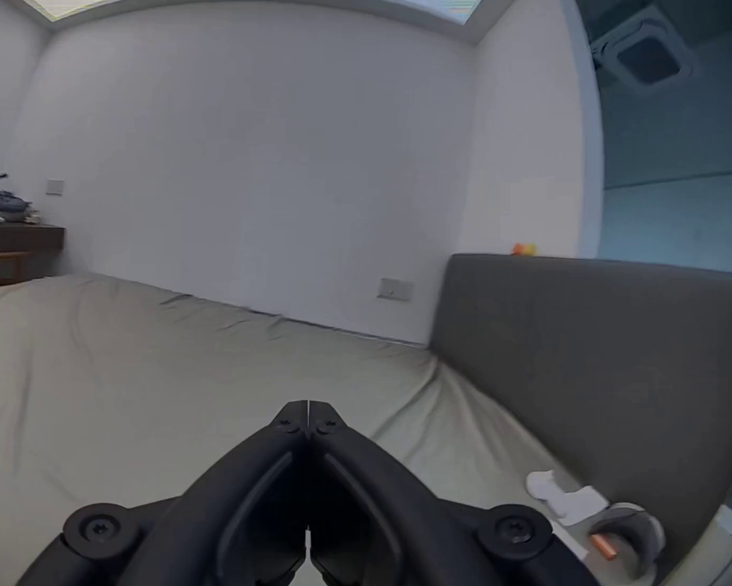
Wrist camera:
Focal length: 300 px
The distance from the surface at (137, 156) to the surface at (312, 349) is 1.42 m.
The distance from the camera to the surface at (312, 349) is 1.11 m.
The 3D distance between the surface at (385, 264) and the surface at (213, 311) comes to 0.87 m.
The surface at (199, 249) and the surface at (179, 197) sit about 0.30 m from each other.
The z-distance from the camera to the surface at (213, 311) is 1.24 m.
